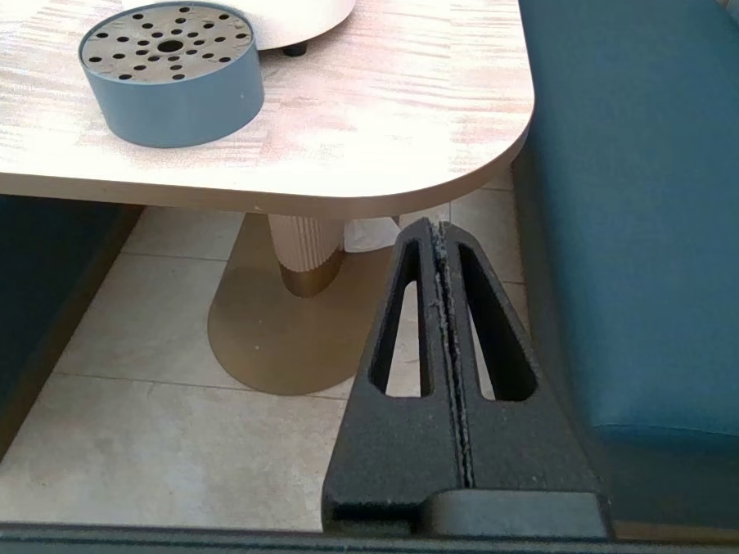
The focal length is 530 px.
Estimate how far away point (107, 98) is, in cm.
34.2
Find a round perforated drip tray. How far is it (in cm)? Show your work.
Position in the image: (171, 41)
Edge pixels: (80, 52), (251, 34)
Apparent size = sqrt((251 - 80)**2 + (52 - 34)**2) = 172 px
True size ~ 11.8 cm
Distance from the camera = focal length * true size / apparent size = 530 * 11.8 / 172 = 36.4 cm
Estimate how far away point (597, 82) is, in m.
0.998
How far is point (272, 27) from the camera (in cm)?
43.2
